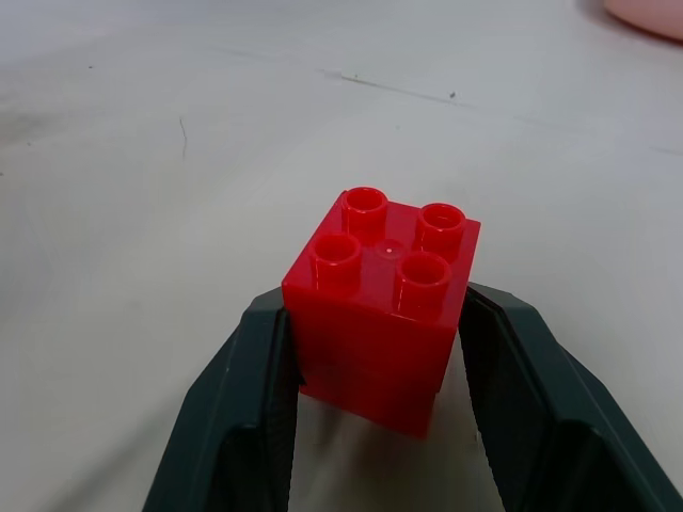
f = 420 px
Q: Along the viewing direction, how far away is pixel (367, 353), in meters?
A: around 0.080 meters
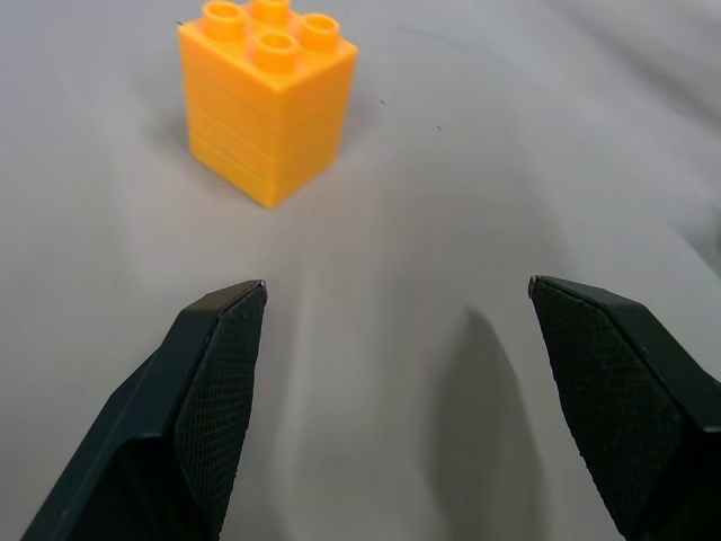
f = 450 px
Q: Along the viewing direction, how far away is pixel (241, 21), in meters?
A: around 0.103 meters
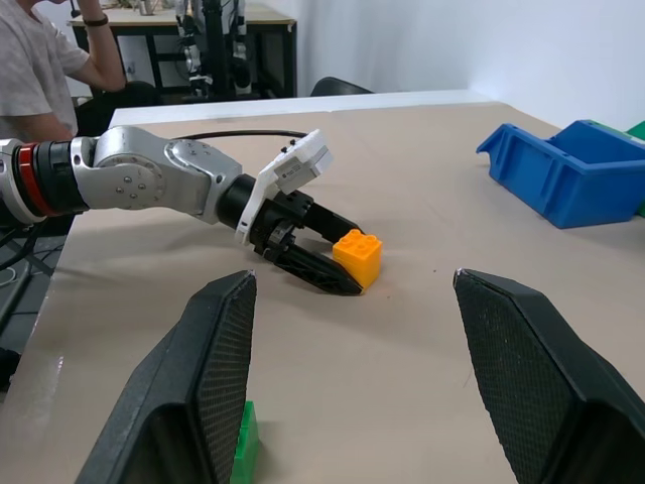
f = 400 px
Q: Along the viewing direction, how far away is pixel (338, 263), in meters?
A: around 0.352 meters
